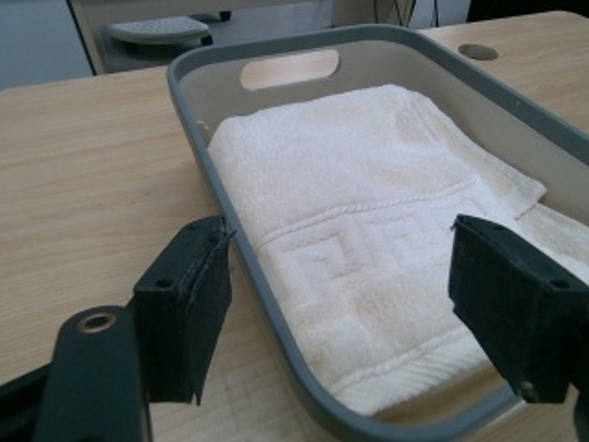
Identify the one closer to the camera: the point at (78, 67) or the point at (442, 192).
The point at (442, 192).
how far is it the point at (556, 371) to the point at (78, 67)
~1.457 m.
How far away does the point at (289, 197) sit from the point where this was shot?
~0.218 m.
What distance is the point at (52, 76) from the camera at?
~1.208 m.
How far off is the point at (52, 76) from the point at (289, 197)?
~1.302 m.
